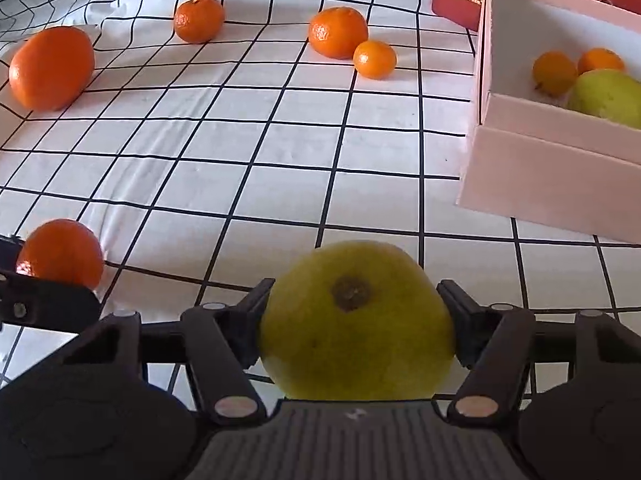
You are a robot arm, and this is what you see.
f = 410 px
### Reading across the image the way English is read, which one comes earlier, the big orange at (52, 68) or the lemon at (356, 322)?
the big orange

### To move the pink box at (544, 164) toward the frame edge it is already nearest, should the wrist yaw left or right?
left

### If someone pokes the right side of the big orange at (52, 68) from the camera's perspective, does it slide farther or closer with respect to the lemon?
farther

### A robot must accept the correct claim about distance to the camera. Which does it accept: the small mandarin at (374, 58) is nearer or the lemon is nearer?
the lemon is nearer

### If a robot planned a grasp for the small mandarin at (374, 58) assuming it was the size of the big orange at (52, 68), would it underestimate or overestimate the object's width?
overestimate

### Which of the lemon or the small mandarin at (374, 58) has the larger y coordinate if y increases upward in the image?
the small mandarin

